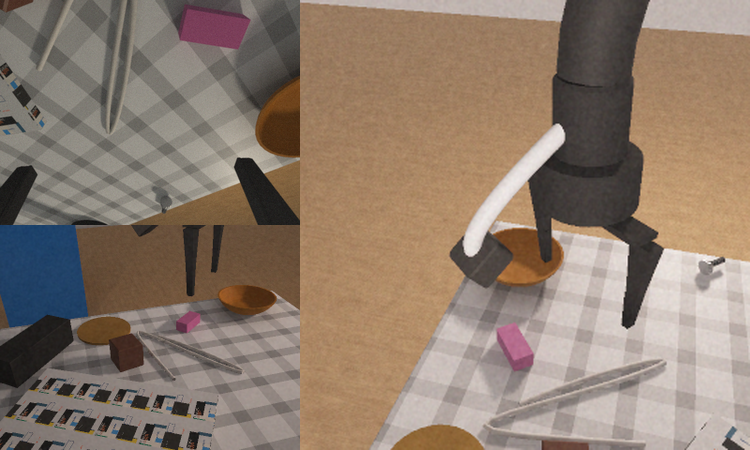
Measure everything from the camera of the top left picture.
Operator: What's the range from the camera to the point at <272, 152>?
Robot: The point at <272, 152> sits about 21.3 cm away.
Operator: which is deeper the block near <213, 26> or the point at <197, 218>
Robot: The point at <197, 218> is further.
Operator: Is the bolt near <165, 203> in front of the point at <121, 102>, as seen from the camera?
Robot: no
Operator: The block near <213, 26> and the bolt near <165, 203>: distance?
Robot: Roughly 26.7 cm in a straight line.
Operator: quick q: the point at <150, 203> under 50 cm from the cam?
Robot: yes
